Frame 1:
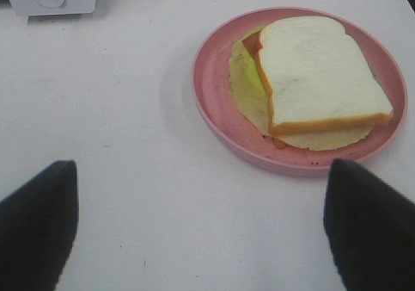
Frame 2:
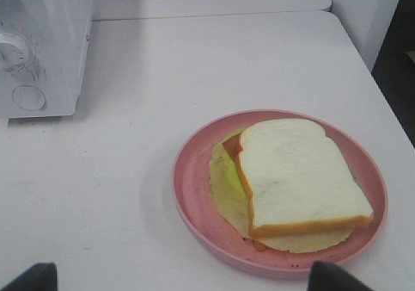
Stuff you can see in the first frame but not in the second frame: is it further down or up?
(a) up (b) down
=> (b)
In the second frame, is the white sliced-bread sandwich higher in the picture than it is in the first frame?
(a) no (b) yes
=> (a)
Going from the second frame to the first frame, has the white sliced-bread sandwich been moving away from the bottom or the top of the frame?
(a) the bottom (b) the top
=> (a)
